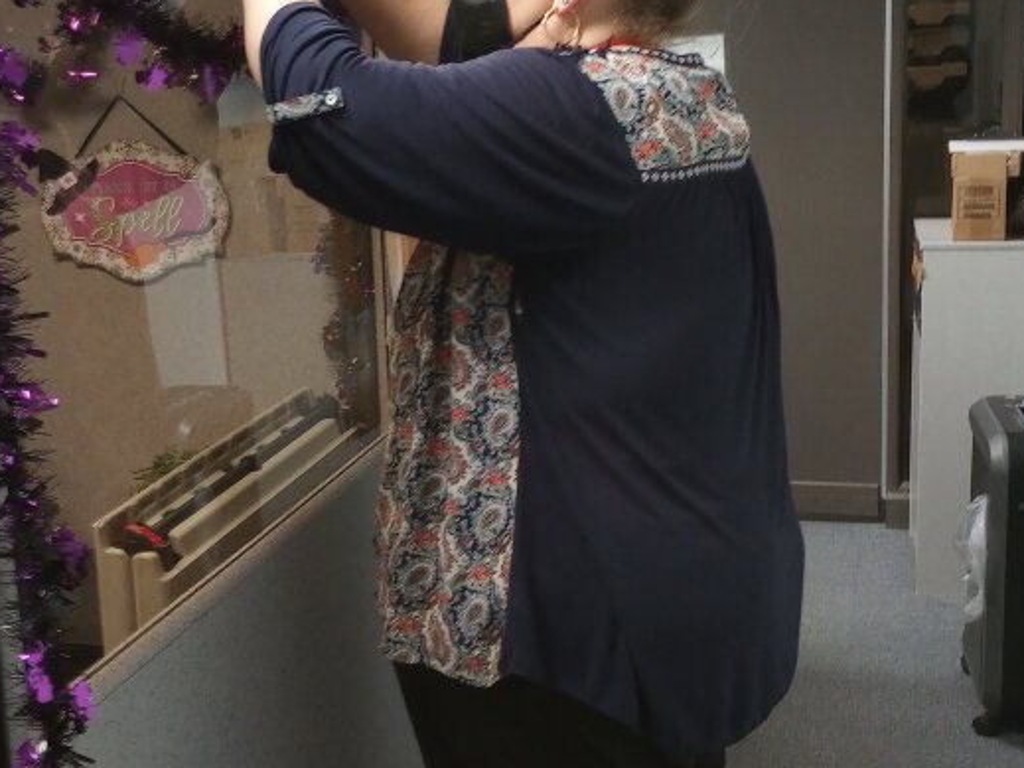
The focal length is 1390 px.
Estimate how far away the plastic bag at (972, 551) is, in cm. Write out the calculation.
Edge pixels: (975, 497), (971, 621)
Actual size ≈ 25.1 cm
Apparent size = √((975 − 971)² + (621 − 497)²) = 124 px
Depth = focal length × actual size ÷ apparent size = 1390 × 25.1 ÷ 124 = 281.4 cm
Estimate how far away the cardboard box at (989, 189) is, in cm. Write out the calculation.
Edge pixels: (985, 148), (985, 242)
Actual size ≈ 22.0 cm
Apparent size = 242 − 148 = 94 px
Depth = focal length × actual size ÷ apparent size = 1390 × 22.0 ÷ 94 = 325.3 cm
